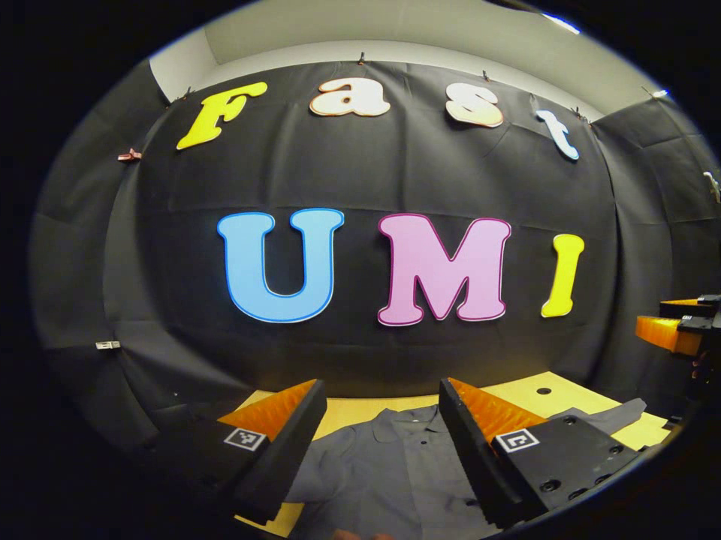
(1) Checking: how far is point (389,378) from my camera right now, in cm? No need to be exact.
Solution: 64cm
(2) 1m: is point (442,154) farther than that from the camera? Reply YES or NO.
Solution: NO
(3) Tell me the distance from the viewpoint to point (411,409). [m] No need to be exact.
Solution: 0.59m
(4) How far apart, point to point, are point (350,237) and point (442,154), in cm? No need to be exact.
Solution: 37cm
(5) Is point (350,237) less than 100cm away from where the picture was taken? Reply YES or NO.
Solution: YES
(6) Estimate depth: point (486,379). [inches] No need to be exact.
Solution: 25in
